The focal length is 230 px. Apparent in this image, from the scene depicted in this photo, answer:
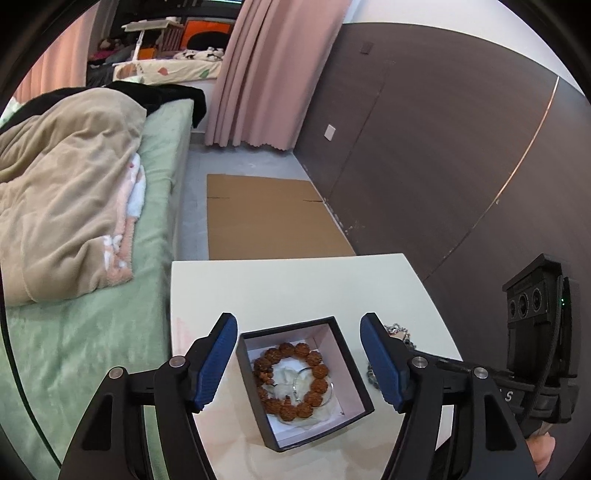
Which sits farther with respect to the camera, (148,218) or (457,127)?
(457,127)

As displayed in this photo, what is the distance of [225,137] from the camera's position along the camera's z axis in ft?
4.390

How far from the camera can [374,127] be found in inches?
36.16

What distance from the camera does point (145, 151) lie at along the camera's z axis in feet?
1.469

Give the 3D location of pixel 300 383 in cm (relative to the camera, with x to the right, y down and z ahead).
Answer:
(0.3, 13.7, 21.9)

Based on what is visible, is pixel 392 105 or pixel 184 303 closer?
pixel 184 303

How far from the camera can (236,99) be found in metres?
1.154

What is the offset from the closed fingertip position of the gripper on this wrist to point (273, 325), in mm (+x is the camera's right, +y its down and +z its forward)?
(-30, 51, 142)

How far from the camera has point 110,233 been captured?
0.245m

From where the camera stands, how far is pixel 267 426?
147mm

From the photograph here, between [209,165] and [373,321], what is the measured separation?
1.439 meters

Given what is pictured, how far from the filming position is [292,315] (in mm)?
290

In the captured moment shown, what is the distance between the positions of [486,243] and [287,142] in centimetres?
146.6

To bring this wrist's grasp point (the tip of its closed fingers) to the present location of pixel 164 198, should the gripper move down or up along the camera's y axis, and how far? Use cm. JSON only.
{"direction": "up", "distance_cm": 14.9}

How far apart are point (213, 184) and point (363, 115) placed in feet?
2.917

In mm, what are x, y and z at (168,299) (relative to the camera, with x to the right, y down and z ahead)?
(-177, 58, 273)

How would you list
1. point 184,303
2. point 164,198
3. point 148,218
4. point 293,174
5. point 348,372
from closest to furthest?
point 348,372 → point 184,303 → point 148,218 → point 164,198 → point 293,174

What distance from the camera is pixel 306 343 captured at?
256 mm

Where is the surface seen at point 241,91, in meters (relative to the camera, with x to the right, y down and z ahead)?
(-0.358, -1.060, 1.139)

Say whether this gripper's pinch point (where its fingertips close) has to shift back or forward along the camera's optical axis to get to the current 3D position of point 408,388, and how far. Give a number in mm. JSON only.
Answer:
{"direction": "back", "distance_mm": 67}

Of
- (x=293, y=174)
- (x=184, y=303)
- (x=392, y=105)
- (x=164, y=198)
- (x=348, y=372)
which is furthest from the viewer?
(x=293, y=174)

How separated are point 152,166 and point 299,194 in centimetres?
98.3

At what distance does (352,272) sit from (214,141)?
4.726ft

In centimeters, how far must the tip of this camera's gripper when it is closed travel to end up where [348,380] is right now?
13.7

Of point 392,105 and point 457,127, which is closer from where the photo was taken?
point 457,127

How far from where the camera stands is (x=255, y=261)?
32.7 centimetres

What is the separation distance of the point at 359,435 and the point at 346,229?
3.479 feet
